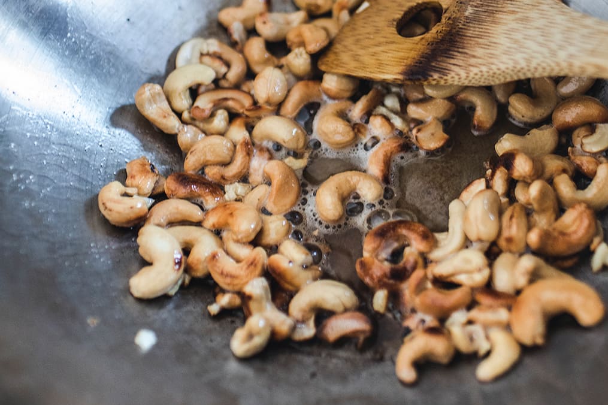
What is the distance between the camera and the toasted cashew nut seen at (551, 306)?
Approx. 0.40m
